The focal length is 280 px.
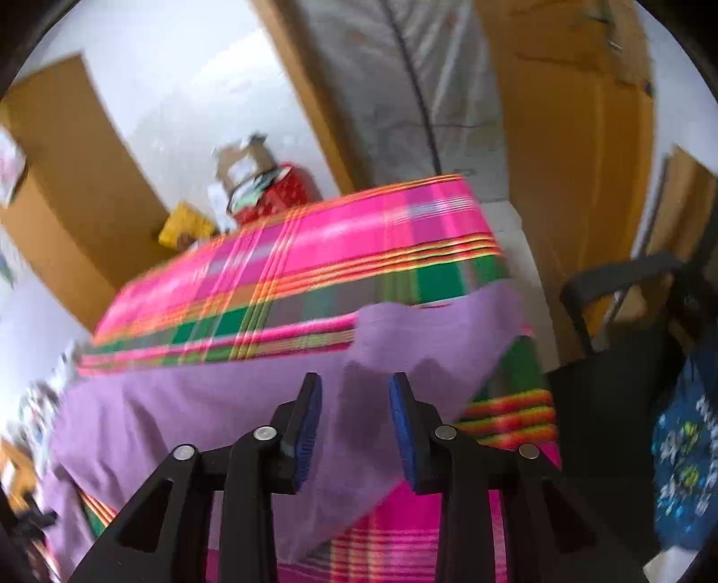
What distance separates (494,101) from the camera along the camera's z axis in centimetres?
94.3

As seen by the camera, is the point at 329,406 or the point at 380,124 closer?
the point at 329,406

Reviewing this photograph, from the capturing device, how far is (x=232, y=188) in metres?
0.99

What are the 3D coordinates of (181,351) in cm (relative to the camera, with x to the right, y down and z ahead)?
(-17.6, 4.4, 23.2)

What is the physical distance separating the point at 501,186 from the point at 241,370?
1.61 meters

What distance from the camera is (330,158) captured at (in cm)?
102.6

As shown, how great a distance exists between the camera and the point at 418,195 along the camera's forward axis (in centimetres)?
26.9

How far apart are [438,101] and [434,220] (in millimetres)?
1224

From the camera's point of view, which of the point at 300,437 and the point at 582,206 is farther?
the point at 582,206

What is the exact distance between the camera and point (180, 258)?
1.341 feet

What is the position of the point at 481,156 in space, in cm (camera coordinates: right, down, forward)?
(64.0, -79.1, 119.2)

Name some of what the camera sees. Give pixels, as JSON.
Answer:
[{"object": "black chair", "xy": [628, 323]}, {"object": "band", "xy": [431, 332]}]

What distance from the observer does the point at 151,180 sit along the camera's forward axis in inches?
42.34

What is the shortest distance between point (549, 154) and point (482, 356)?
0.86 metres

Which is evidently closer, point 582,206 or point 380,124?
point 582,206

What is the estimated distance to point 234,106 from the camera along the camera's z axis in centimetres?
83.2

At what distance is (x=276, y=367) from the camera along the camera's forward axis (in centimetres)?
17.3

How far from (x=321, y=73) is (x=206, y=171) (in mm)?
703
